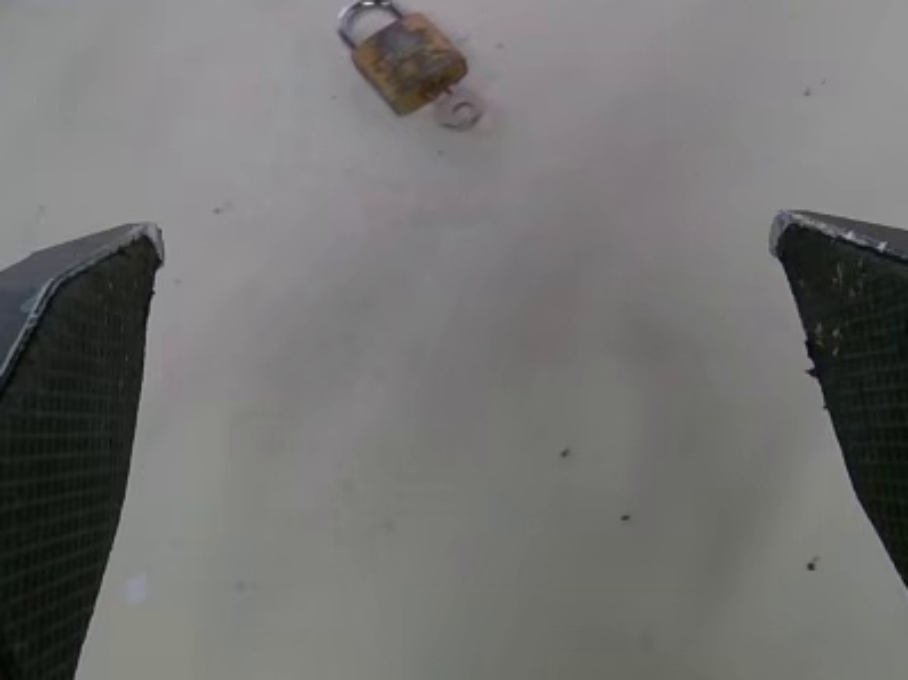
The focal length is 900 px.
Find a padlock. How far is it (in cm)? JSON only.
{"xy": [409, 58], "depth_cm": 23.7}
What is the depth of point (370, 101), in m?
0.25
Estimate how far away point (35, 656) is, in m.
0.07
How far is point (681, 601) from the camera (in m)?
0.14
